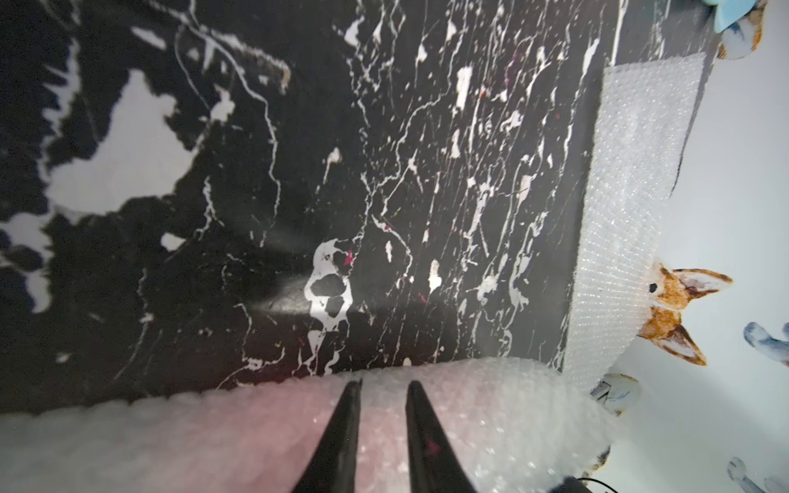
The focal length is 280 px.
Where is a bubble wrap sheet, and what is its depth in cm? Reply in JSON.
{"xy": [647, 98], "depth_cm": 28.8}
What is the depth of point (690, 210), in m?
0.48
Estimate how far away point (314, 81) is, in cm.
10.3
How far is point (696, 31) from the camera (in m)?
0.33
